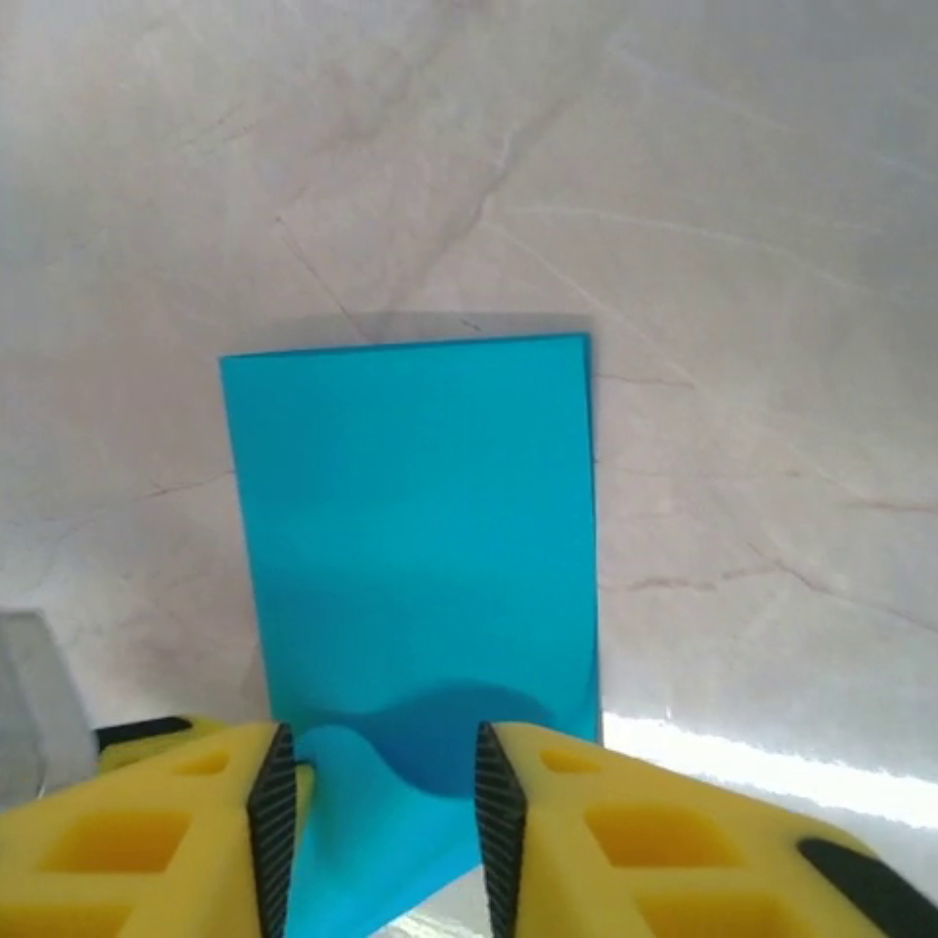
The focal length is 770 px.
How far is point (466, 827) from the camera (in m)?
0.191
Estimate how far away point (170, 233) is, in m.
0.213
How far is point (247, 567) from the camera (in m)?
0.221
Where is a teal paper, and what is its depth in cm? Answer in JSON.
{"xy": [417, 477], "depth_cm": 18.1}
